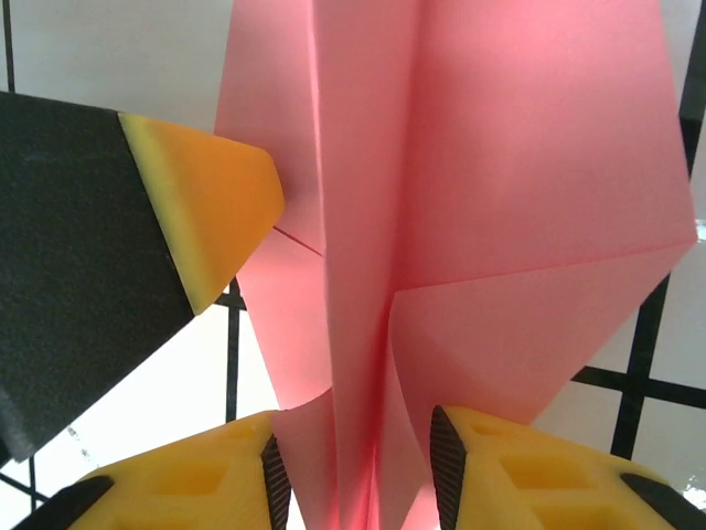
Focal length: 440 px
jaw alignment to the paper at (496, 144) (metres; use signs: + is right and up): (0.028, 0.055)
